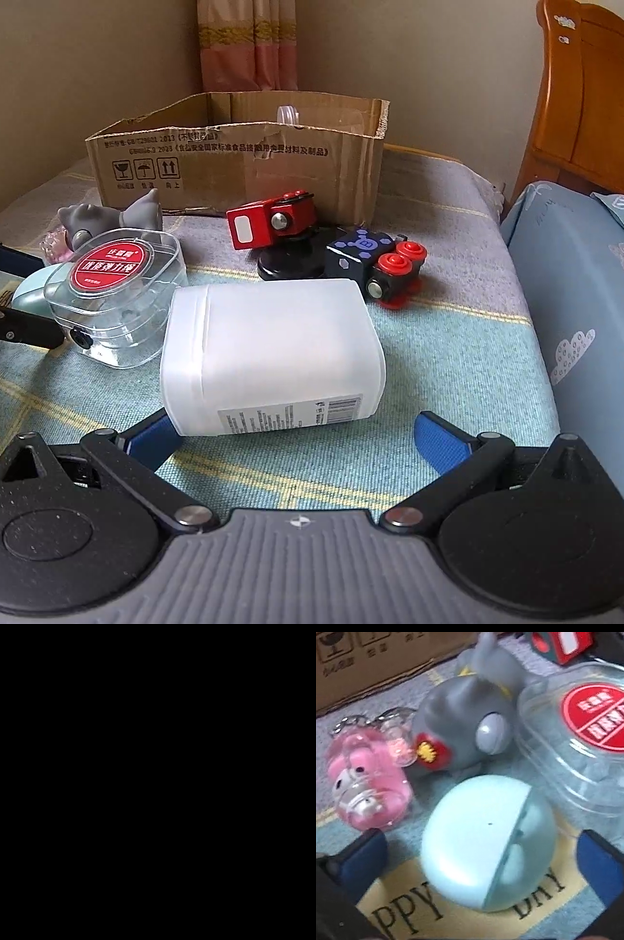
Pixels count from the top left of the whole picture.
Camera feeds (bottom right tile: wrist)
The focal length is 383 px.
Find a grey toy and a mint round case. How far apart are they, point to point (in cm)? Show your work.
Grey toy: at (466, 719), depth ≈ 15.0 cm
Mint round case: at (487, 848), depth ≈ 13.7 cm
Offset in the image plane ≈ 4.9 cm
Depth offset = 15.0 − 13.7 = 1.3 cm
Distance = √(offset in the image plane² + depth offset²) = √(4.9² + 1.3²) = 5.1 cm
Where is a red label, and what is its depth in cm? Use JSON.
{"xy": [604, 729], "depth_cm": 15.4}
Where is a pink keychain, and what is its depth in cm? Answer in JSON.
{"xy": [366, 780], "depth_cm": 15.2}
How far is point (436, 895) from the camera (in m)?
0.144
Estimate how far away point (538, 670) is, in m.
0.249
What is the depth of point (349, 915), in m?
0.070
